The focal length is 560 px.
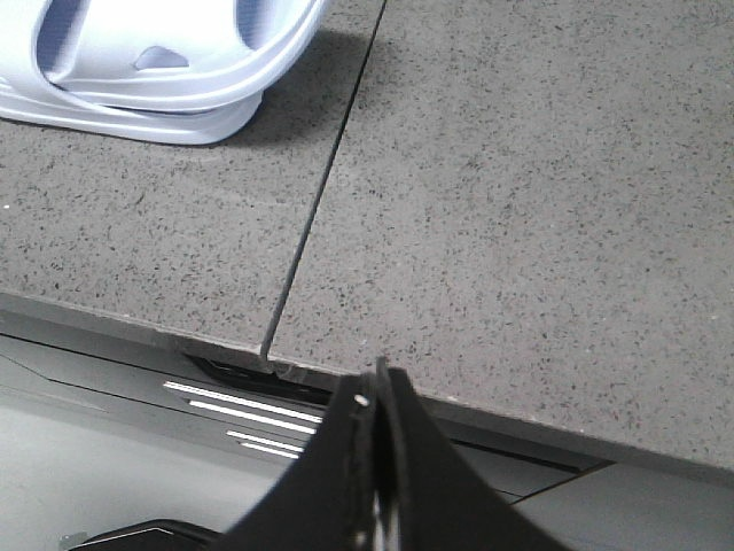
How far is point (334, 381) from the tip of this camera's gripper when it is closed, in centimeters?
17.7

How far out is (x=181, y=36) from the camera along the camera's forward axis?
0.292 meters

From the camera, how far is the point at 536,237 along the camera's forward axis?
0.317 m

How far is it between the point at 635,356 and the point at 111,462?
1.092 metres

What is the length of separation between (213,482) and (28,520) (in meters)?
0.355

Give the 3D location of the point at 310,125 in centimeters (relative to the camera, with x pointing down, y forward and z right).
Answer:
(-8.6, 35.9, -3.4)

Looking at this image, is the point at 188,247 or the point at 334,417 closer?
the point at 334,417

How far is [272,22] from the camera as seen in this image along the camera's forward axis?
0.988ft

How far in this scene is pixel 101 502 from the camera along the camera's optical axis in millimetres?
1079

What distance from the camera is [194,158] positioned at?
0.350m

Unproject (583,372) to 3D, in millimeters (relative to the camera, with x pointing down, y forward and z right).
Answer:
(54, 280, 108)

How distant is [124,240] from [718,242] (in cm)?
33.1

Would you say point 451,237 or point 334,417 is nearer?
point 334,417

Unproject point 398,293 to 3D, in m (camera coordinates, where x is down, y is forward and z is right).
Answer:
(0.017, 0.304, 0.019)

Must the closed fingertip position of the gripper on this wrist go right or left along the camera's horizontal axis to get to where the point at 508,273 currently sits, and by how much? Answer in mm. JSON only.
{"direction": "right", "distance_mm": 76}

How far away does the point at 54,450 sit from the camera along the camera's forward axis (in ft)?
3.698

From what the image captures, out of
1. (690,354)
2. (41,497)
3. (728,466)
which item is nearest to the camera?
(728,466)

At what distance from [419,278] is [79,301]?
7.24 inches

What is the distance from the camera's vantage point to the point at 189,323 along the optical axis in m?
0.299

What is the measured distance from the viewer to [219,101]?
0.307 meters

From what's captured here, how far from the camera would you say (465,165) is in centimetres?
34.1

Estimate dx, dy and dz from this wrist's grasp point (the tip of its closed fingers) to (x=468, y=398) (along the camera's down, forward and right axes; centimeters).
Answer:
(3.5, 15.9, 4.8)

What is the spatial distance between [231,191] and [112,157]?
8.0 cm

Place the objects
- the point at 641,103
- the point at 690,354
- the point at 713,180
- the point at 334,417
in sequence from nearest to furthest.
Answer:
1. the point at 334,417
2. the point at 690,354
3. the point at 713,180
4. the point at 641,103

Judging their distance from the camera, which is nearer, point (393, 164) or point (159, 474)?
point (393, 164)

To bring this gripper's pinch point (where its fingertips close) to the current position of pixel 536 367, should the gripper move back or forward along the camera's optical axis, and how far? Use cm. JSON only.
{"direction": "forward", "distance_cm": 16.6}

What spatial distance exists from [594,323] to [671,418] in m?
0.055
